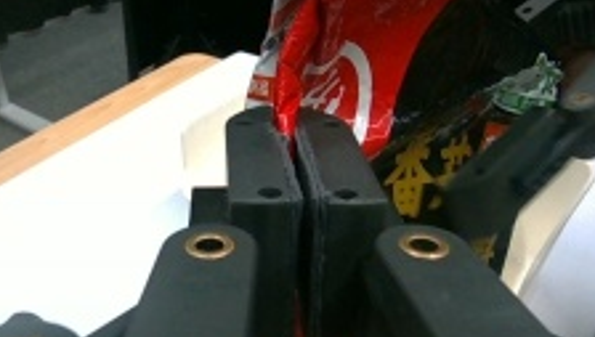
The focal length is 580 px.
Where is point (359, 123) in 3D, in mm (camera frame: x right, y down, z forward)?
(14, -10, 135)

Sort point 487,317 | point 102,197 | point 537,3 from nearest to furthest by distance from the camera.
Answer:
point 487,317 < point 537,3 < point 102,197

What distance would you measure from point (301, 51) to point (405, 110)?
0.035m

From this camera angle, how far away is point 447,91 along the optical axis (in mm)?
147

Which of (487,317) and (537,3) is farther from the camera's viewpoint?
(537,3)

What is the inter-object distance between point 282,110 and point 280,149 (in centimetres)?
1.7

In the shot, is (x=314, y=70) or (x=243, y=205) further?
(x=314, y=70)

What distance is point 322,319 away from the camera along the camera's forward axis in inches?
3.51

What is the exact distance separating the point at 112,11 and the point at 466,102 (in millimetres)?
2768

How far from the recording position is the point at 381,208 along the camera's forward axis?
8.6 centimetres

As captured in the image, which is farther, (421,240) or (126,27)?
(126,27)

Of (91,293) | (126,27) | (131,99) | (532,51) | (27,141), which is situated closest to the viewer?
(532,51)

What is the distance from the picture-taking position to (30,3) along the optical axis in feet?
7.662

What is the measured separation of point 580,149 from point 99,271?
0.320 m

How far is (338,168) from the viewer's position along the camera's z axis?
0.095 m

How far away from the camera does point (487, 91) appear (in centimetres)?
15.5

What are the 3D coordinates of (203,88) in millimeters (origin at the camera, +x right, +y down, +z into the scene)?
(-104, -87, 626)

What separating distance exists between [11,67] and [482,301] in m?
2.390

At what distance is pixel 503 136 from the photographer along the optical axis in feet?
0.545

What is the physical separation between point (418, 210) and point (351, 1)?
0.064 metres

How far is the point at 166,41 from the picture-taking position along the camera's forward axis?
1651 millimetres

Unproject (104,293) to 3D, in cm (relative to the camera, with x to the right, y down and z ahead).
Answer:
(-13.0, 8.4, 37.6)

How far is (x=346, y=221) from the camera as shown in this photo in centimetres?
8.5
